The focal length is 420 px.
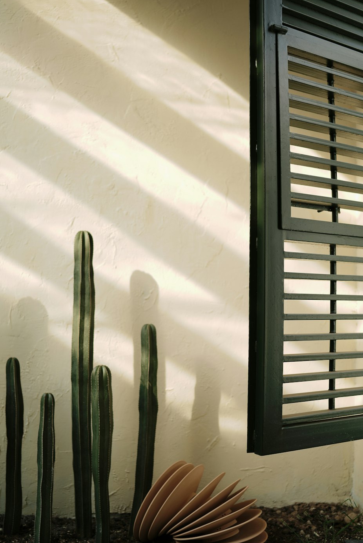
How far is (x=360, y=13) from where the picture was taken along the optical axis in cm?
120

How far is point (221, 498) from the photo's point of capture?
1382 mm

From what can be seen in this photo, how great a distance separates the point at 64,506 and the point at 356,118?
1676mm

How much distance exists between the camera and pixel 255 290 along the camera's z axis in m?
1.03

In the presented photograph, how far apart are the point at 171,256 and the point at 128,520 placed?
3.36 feet

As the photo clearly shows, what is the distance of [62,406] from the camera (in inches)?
63.2

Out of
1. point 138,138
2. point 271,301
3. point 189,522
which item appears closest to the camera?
point 271,301

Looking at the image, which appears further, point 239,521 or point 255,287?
point 239,521

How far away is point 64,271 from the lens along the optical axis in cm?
163

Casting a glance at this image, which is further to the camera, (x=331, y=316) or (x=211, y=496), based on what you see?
(x=211, y=496)

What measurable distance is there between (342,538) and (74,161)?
1722 millimetres

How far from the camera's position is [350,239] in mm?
1140

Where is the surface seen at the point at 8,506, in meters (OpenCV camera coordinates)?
(-0.59, 0.80, 1.41)

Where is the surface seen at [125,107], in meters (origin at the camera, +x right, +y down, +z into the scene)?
(-0.22, -0.66, 1.70)

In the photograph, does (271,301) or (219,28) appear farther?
(219,28)

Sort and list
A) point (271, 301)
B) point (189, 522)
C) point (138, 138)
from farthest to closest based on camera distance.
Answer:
1. point (138, 138)
2. point (189, 522)
3. point (271, 301)

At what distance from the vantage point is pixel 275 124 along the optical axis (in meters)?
1.05

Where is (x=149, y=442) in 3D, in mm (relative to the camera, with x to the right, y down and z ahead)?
(-112, 605, 1474)

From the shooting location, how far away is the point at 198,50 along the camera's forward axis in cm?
176

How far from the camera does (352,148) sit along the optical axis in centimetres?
117

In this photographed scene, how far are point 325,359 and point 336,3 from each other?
966 mm

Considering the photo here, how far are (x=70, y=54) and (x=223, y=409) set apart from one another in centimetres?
155

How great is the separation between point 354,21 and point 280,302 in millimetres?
828
